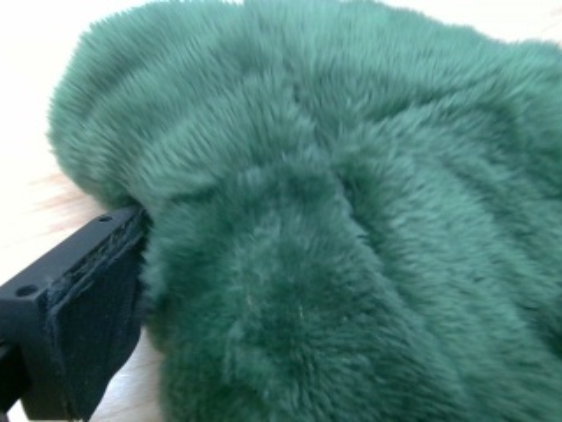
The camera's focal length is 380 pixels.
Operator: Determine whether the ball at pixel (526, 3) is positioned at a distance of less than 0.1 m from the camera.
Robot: There isn't a ball in this view.
